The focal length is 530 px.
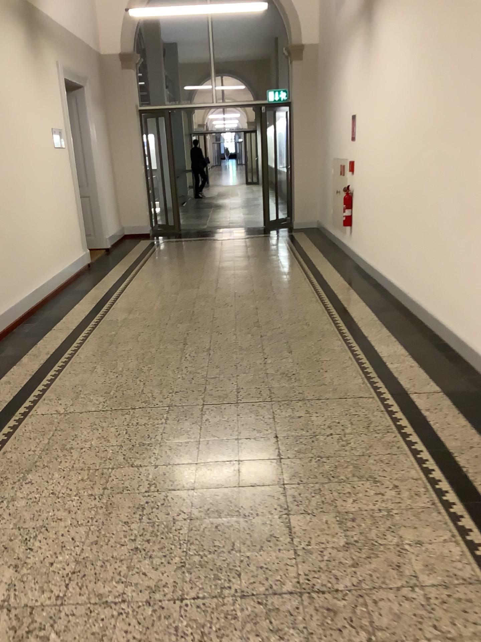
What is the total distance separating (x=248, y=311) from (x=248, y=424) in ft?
6.80

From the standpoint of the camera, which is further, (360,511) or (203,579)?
(360,511)

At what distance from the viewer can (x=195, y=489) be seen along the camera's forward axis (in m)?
2.35

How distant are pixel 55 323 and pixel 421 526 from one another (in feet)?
12.1

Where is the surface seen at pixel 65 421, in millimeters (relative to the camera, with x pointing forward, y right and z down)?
(3010, -992, 575)

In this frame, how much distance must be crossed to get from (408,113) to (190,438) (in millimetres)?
3370

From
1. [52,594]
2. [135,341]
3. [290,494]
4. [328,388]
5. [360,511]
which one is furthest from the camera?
[135,341]

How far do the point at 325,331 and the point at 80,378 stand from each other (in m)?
1.91

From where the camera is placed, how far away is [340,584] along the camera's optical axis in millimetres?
1797

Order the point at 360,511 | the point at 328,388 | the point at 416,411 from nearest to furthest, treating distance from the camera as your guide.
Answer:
the point at 360,511
the point at 416,411
the point at 328,388

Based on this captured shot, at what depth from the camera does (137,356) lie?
12.9 feet

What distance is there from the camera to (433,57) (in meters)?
3.92

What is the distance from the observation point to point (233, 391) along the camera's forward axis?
3.29 meters

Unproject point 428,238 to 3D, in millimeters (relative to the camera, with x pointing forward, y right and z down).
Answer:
(4184, 1462, -632)

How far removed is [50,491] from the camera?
2.39 metres

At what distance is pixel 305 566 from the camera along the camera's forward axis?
6.16ft

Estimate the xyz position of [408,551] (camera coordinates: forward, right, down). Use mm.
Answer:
(1928, 601, 837)

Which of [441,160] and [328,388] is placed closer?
[328,388]

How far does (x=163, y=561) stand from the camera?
1943mm

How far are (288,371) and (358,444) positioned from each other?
3.24ft

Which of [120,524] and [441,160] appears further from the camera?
[441,160]

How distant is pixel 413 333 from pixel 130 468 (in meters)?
2.48

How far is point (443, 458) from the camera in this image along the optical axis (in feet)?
8.07
